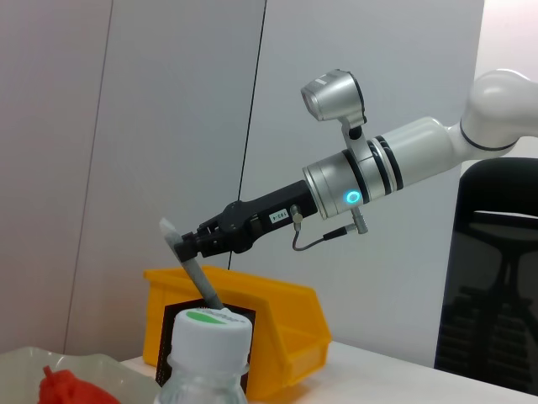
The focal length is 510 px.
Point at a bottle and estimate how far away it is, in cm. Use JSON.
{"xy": [208, 357], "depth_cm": 19.4}
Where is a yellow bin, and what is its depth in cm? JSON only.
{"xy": [292, 336], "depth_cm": 68.3}
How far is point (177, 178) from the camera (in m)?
0.81
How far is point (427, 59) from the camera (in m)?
0.88
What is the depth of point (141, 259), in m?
0.75
